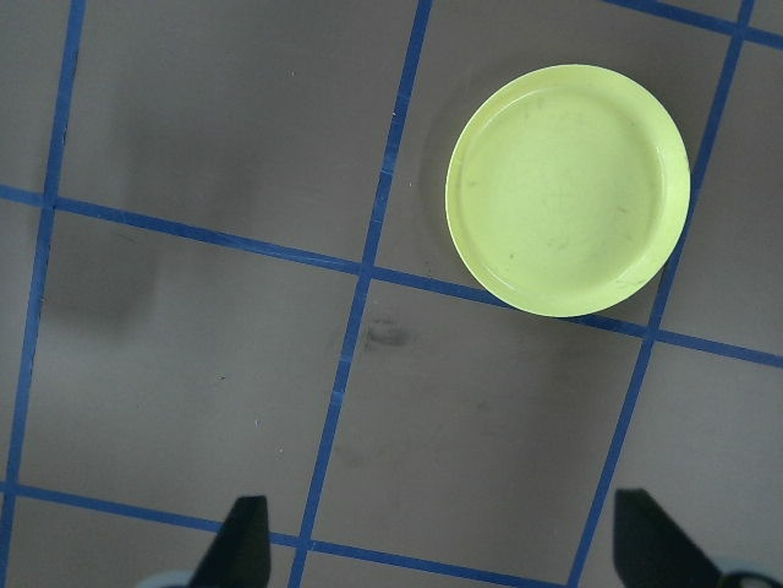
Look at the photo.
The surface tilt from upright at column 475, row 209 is 87°.
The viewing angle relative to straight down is 10°.
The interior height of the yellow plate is 1.2cm.
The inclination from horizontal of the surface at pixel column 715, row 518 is 0°.
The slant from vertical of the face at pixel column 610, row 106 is 67°.
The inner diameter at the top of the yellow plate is 17.5cm.
